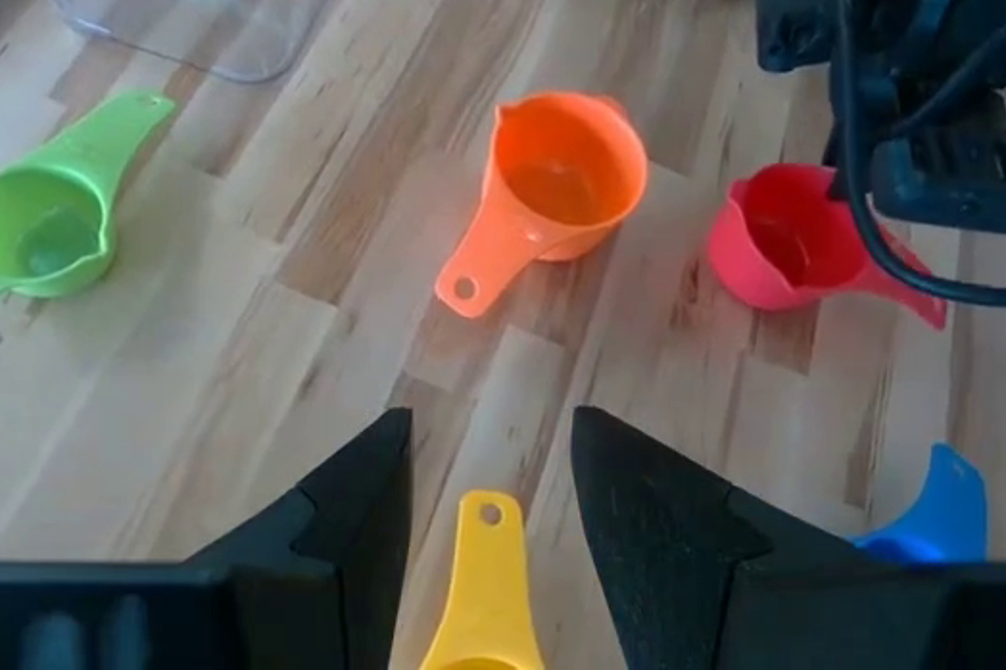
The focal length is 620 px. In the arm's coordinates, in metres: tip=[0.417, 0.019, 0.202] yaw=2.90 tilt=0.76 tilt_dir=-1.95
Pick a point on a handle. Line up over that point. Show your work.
Handle: pixel (484, 632)
Spot straight below the gripper: (408, 538)
Error right in the picture: about 0.030 m
Error up in the picture: about -0.040 m
Picture right, in the arm's axes = (cos(yaw), sin(yaw)) = (cos(2.90), sin(2.90)) = (-0.971, 0.239)
Picture up, in the arm's axes = (-sin(yaw), cos(yaw)) = (-0.239, -0.971)
Move = error right * picture right + error up * picture up = 0.030 * (-0.971, 0.239) + (-0.040) * (-0.239, -0.971) = (-0.020, 0.046) m
Target = tip + move = (0.417, 0.019) + (-0.020, 0.046) = (0.397, 0.065) m
Distance to move = sqrt((-0.020)^2 + 0.046^2) = 0.050 m
Lined up before the move (within 0.02 m)? 0.050 >= 0.02, so no
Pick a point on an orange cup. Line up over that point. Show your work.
Orange cup: pixel (565, 179)
Spot straight below the gripper: (408, 538)
Error right in the picture: about 0.090 m
Error up in the picture: about 0.210 m
Picture right, in the arm's axes = (cos(yaw), sin(yaw)) = (cos(2.90), sin(2.90)) = (-0.971, 0.239)
Picture up, in the arm's axes = (-sin(yaw), cos(yaw)) = (-0.239, -0.971)
Move = error right * picture right + error up * picture up = 0.090 * (-0.971, 0.239) + 0.210 * (-0.239, -0.971) = (-0.138, -0.182) m
Target = tip + move = (0.417, 0.019) + (-0.138, -0.182) = (0.279, -0.163) m
Distance to move = sqrt((-0.138)^2 + (-0.182)^2) = 0.228 m
Lined up before the move (within 0.02 m)? 0.228 >= 0.02, so no
